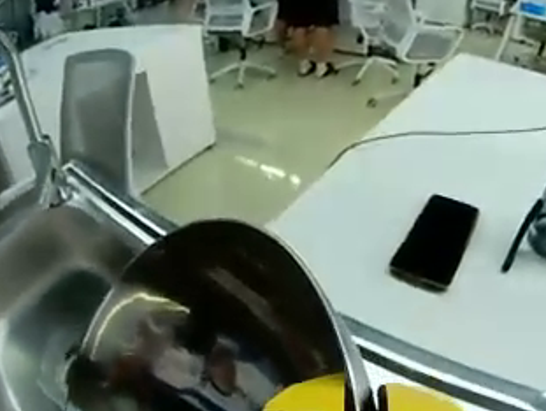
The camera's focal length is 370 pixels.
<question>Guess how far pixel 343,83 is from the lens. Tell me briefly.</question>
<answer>Depth: 2.86 m.</answer>
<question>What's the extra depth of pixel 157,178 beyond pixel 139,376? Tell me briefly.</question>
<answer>Something like 1.80 m.</answer>
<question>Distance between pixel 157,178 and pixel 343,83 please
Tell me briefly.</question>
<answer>That's roughly 1.70 m.</answer>
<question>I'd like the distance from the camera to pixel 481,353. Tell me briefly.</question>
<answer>Around 0.31 m.</answer>
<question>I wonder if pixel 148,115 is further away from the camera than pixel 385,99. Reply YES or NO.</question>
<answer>NO</answer>
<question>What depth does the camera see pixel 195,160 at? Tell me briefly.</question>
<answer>It's about 2.15 m away.</answer>
